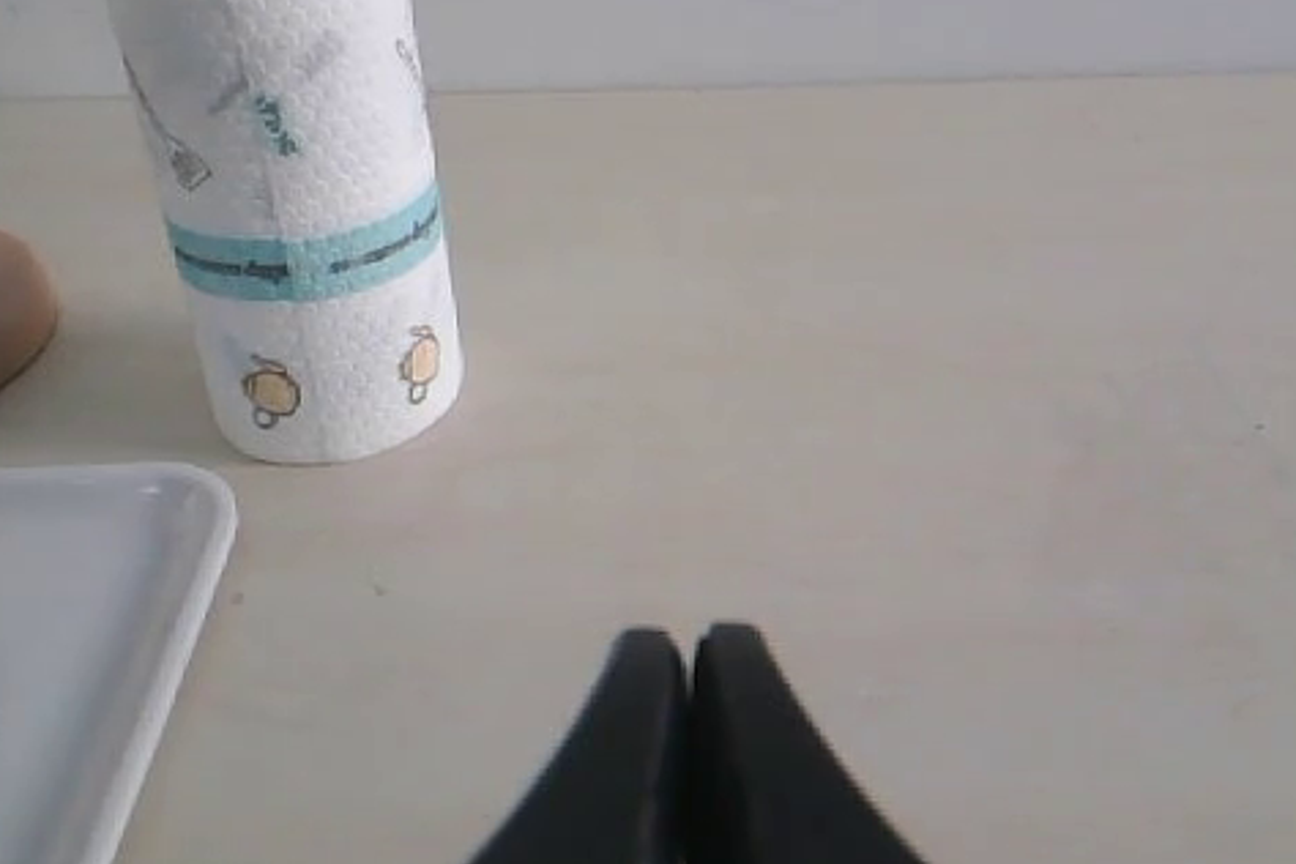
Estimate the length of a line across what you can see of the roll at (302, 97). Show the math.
Physical size ≈ 7.8 cm
Endpoints: (139, 122), (423, 80)
Apparent size = √((423 − 139)² + (122 − 80)²) = 287 px
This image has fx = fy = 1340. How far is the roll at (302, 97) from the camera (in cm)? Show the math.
Depth = focal length × physical size ÷ apparent size = 1340 × 7.8 ÷ 287 = 36.4 cm
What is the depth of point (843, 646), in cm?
36.1
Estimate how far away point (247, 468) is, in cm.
42.9
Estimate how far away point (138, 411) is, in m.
0.456
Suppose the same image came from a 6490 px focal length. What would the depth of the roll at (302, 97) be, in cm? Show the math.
Depth = focal length × physical size ÷ apparent size = 6490 × 7.8 ÷ 287 = 176.4 cm
